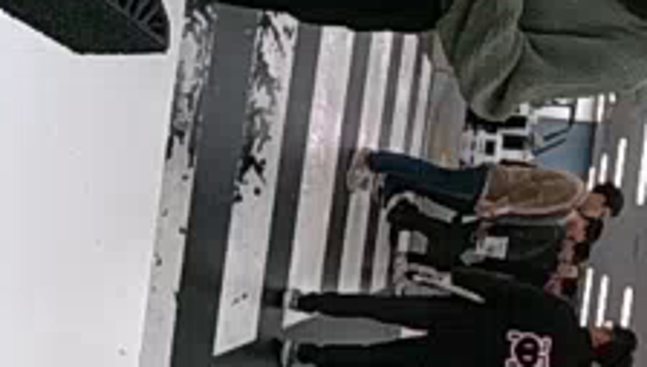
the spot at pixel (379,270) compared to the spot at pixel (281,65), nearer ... The spot at pixel (281,65)
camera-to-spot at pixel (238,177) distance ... 2.6 m
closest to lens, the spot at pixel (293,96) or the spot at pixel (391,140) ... The spot at pixel (293,96)
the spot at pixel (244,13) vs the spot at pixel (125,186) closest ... The spot at pixel (125,186)
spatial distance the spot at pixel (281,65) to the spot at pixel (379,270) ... 2.8 m
